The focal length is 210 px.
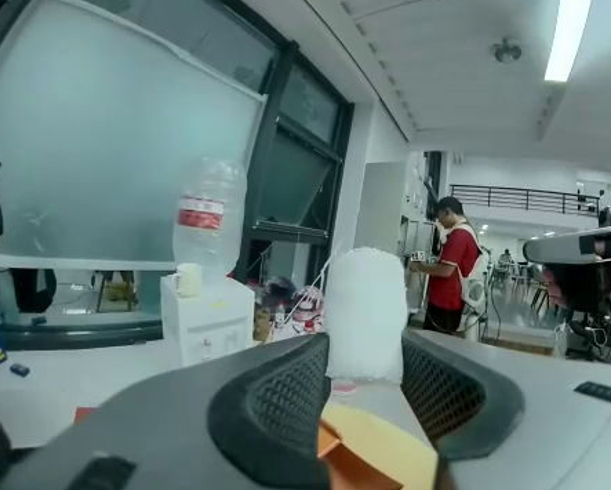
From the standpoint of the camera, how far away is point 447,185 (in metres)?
6.34

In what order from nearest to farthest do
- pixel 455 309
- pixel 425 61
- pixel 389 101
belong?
pixel 455 309, pixel 425 61, pixel 389 101

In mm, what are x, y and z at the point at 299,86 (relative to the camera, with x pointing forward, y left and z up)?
(1570, 110, 1372)

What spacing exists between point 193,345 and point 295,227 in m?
1.18

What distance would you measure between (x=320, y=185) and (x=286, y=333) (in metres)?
1.39

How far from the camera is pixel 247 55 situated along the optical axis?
1199 mm

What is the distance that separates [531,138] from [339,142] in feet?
8.25

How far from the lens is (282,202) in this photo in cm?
183.8

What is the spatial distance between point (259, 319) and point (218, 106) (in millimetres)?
1338

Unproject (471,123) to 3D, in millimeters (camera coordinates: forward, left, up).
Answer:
(1912, -2083, 1621)

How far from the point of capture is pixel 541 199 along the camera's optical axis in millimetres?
4459

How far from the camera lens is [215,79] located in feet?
3.55

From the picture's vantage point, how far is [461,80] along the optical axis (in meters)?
1.35

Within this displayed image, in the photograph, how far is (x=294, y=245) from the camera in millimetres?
2305

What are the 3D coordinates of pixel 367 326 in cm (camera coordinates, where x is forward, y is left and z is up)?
(9.2, -2.8, -3.9)

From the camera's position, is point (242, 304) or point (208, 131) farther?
point (208, 131)

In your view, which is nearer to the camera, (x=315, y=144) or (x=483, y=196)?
(x=315, y=144)

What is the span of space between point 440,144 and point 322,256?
2.31 metres

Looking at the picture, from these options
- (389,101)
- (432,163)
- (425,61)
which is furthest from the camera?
(432,163)

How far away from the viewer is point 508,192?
211.59 inches

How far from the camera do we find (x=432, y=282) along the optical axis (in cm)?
127.3

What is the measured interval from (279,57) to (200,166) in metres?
1.35

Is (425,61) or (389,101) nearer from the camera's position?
(425,61)
